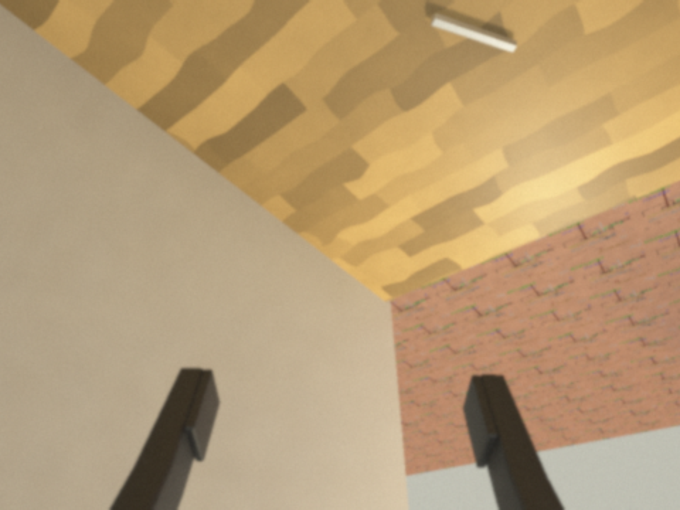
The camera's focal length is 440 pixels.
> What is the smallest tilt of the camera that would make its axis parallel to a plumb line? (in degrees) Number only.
51
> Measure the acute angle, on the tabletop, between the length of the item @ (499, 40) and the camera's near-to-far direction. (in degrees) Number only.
73
